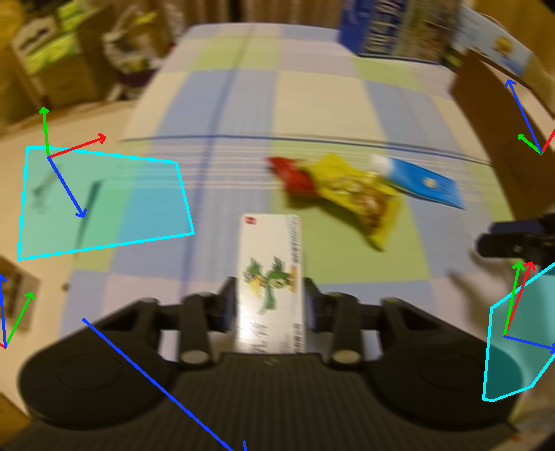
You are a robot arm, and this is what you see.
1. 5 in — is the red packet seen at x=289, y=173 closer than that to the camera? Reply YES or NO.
NO.
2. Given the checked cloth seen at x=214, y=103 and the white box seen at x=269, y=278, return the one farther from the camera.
I'd go with the checked cloth.
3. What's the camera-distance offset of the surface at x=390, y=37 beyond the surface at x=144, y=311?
About 12.4 in further away.
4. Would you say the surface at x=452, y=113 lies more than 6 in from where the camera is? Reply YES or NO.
YES.
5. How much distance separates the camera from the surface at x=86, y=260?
7.9 in or so.
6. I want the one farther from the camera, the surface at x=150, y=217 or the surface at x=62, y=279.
The surface at x=62, y=279, I'd say.
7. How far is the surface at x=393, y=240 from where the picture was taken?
9.0 in.
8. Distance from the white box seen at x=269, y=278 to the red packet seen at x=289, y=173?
About 4.5 in apart.
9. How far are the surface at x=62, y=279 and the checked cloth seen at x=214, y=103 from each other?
Looks like 20.5 in.
